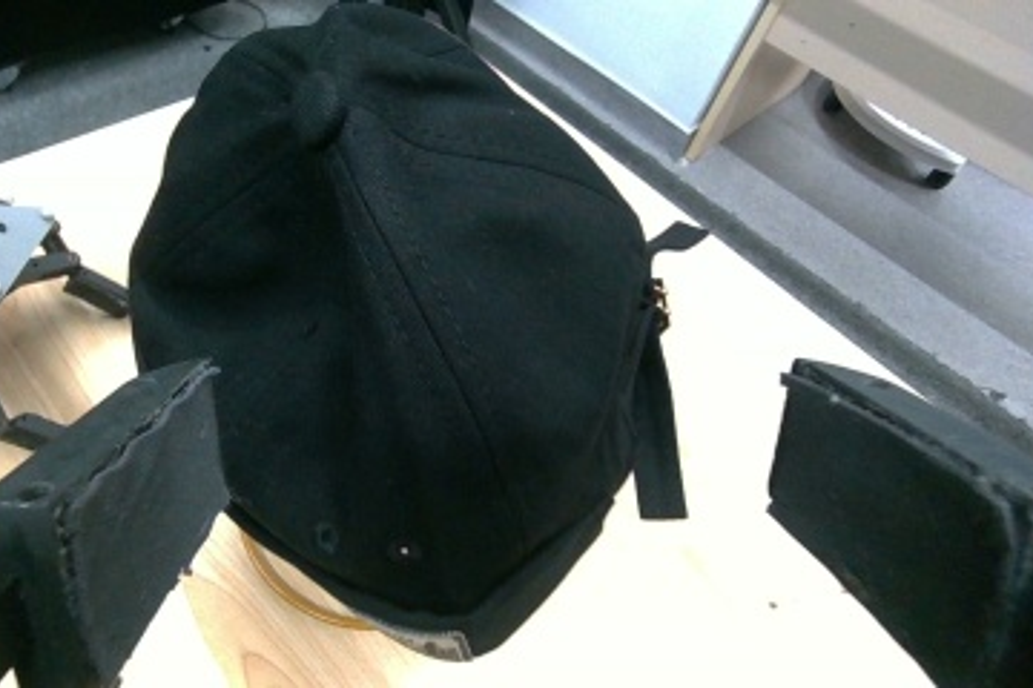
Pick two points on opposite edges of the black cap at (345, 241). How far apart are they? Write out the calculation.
True size ≈ 17.4 cm
Opposite edges: (219, 64), (573, 562)
Apparent size = √((573 - 219)² + (562 - 64)²) = 611 px
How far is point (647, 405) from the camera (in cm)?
22.1
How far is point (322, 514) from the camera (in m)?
0.16
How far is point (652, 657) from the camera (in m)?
0.34
